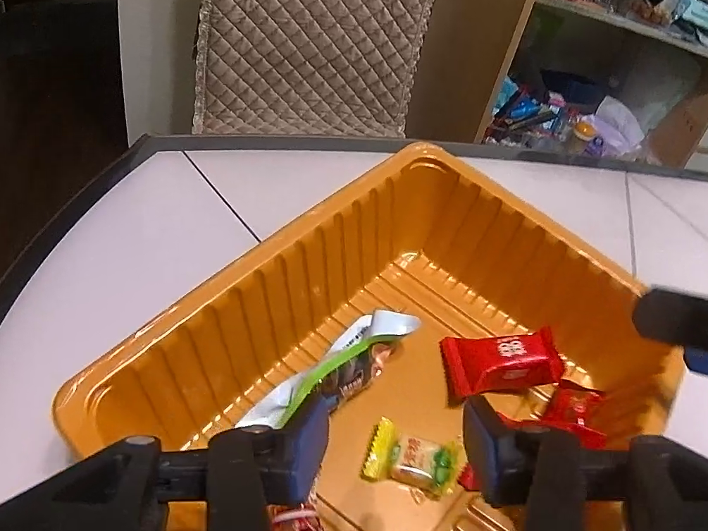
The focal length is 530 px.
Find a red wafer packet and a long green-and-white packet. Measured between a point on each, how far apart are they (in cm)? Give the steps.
Red wafer packet: pixel (500, 361), depth ~ 28.7 cm
Long green-and-white packet: pixel (342, 361), depth ~ 25.9 cm
Gap in the image plane ~ 8.5 cm
Depth gap = 28.7 - 25.9 = 2.8 cm
Distance = sqrt(gap in the image plane**2 + depth gap**2) = sqrt(8.5**2 + 2.8**2) = 8.9 cm
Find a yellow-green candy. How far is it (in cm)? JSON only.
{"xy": [412, 460], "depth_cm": 25.1}
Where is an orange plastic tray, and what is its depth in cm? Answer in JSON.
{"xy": [243, 319], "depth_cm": 24.8}
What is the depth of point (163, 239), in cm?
32.7
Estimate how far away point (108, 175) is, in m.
0.352
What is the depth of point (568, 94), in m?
1.154
